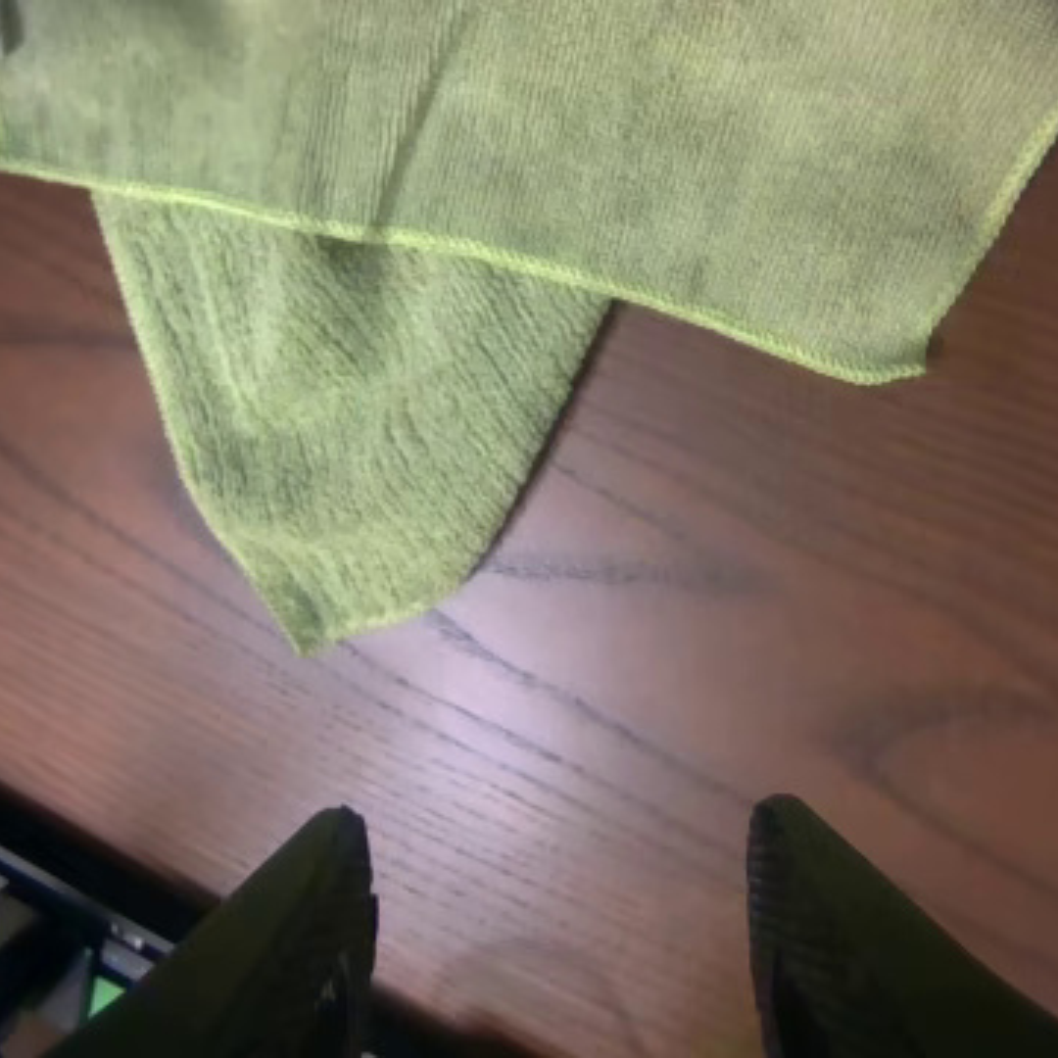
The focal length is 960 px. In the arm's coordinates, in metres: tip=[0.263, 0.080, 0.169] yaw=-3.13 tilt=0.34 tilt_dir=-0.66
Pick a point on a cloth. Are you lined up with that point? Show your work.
Cloth: pixel (742, 163)
Where the gripper would land: (719, 510)
Gap right in the image ~ 0.003 m
Gap up in the image ~ 0.091 m
Image right, in the arm's axes = (cos(yaw), sin(yaw)) = (cos(-3.13), sin(-3.13)) = (-1.000, -0.012)
Image up, in the arm's axes = (-sin(yaw), cos(yaw)) = (0.012, -1.000)
Move = gap right * image right + gap up * image up = 0.003 * (-1.000, -0.012) + 0.091 * (0.012, -1.000) = (-0.002, -0.091) m
New position = tip + move = (0.263, 0.080) + (-0.002, -0.091) = (0.261, -0.011) m
Length of the move = sqrt((-0.002)**2 + (-0.091)**2) = 0.091 m
Lined up (within 0.02 m)? 0.091 >= 0.02, so no
